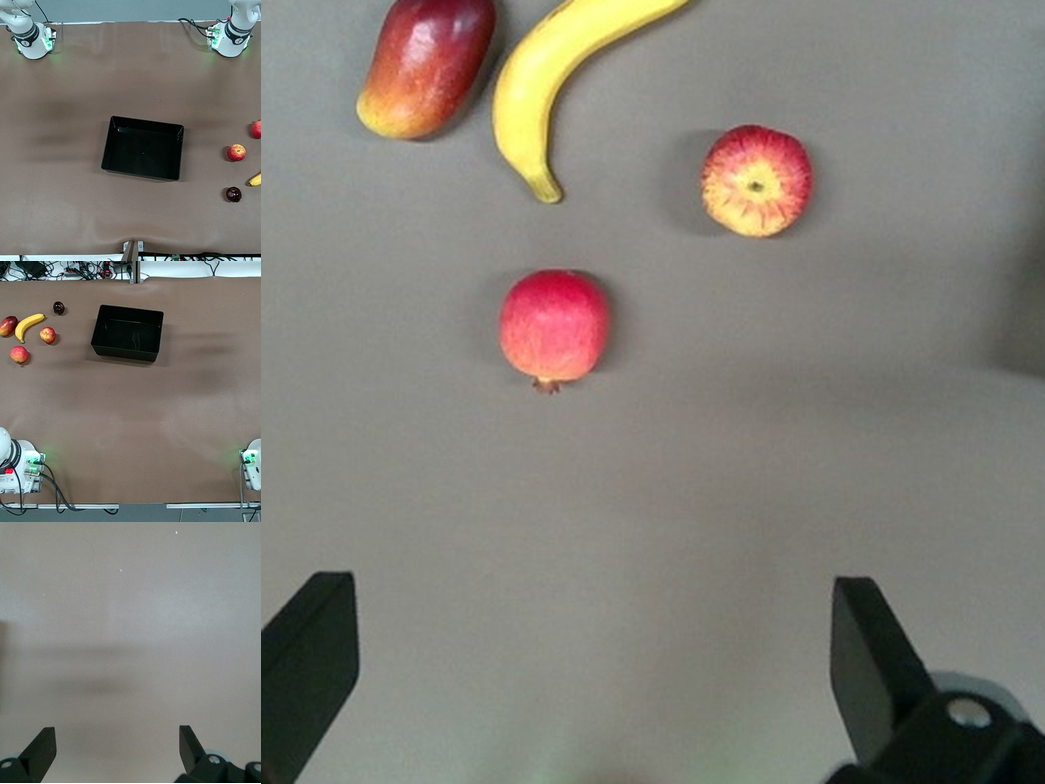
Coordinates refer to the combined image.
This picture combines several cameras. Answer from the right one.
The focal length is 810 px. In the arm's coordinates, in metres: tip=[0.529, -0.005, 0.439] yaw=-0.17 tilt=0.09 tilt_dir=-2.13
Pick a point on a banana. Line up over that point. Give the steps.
Banana: pixel (564, 55)
Where the gripper would land: (651, 296)
Gap right in the image ≈ -0.053 m
Gap up in the image ≈ 0.168 m
Image right, in the arm's axes = (cos(yaw), sin(yaw)) = (cos(-0.17), sin(-0.17)) = (0.986, -0.169)
Image up, in the arm's axes = (-sin(yaw), cos(yaw)) = (0.169, 0.986)
Move = gap right × image right + gap up × image up = -0.053 × (0.986, -0.169) + 0.168 × (0.169, 0.986) = (-0.024, 0.175) m
Target = tip + move = (0.529, -0.005) + (-0.024, 0.175) = (0.505, 0.170) m
Distance to move = √((-0.024)² + 0.175²) = 0.177 m
Already lined up (within 0.02 m)? 0.177 ≥ 0.02, so no
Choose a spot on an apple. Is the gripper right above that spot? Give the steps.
Apple: pixel (753, 182)
Where the gripper would land: (651, 296)
Gap right in the image ≈ 0.070 m
Gap up in the image ≈ 0.082 m
Image right, in the arm's axes = (cos(yaw), sin(yaw)) = (cos(-0.17), sin(-0.17)) = (0.986, -0.169)
Image up, in the arm's axes = (-sin(yaw), cos(yaw)) = (0.169, 0.986)
Move = gap right × image right + gap up × image up = 0.070 × (0.986, -0.169) + 0.082 × (0.169, 0.986) = (0.083, 0.069) m
Target = tip + move = (0.529, -0.005) + (0.083, 0.069) = (0.612, 0.064) m
Distance to move = √(0.083² + 0.069²) = 0.108 m
Lined up (within 0.02 m)? 0.108 ≥ 0.02, so no
